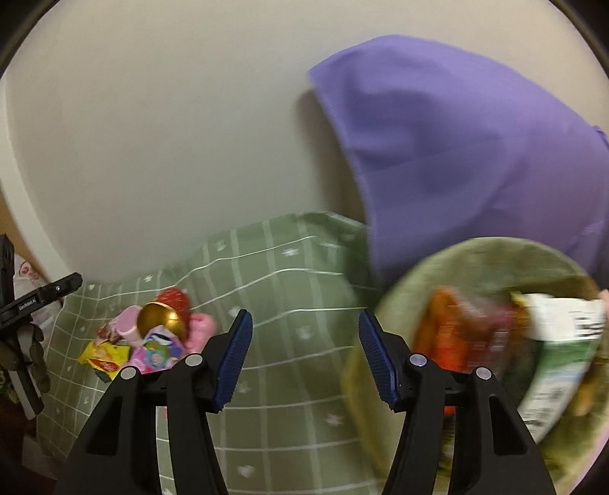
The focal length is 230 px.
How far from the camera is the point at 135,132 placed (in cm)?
21.2

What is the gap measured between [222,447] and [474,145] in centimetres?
39.2

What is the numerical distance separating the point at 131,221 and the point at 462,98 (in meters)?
0.478

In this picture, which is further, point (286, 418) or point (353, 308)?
point (353, 308)

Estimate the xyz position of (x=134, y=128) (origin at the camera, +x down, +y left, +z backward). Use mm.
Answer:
(-163, 210, -207)

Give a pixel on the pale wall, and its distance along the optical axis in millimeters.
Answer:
(171, 133), 230 millimeters

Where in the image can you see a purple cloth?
(456, 145)

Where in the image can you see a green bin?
(483, 343)

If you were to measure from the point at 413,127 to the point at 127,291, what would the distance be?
1.650ft

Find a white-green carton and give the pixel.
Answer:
[559,343]

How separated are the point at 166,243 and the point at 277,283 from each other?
8.88 inches

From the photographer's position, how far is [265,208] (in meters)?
0.334

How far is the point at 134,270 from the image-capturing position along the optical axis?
1.219 ft

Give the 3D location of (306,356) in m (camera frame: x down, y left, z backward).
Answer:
(0.099, -0.006, -0.220)

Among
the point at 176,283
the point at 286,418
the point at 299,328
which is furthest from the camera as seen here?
the point at 176,283

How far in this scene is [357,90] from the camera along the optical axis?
0.636 ft

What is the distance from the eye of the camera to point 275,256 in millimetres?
280

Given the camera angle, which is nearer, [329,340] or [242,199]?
[329,340]

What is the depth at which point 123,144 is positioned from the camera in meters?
0.219

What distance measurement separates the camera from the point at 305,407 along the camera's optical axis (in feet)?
0.623

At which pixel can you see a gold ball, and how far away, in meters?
(158,318), 0.236 meters

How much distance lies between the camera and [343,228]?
29.3cm
